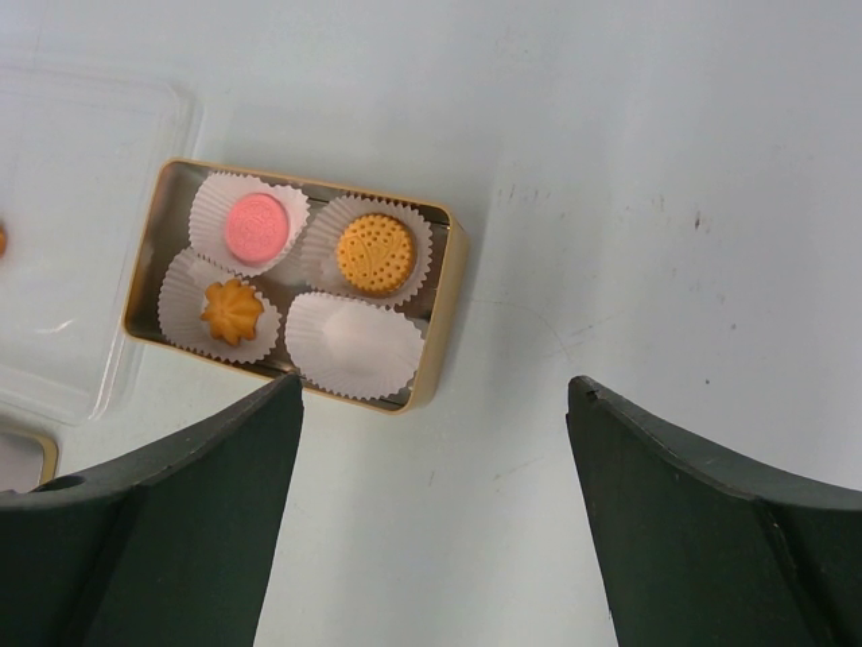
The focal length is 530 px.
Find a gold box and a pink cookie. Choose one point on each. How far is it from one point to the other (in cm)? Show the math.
Gold box: pixel (445, 310), depth ≈ 30.1 cm
Pink cookie: pixel (251, 224), depth ≈ 34.2 cm
Difference in the image plane ≈ 13.8 cm
Depth difference = 34.2 − 30.1 = 4.1 cm
Total distance = √(difference in the image plane² + depth difference²) = √(13.8² + 4.1²) = 14.4 cm
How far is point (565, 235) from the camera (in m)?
0.31
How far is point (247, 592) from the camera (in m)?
0.11
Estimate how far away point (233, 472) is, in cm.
10.0
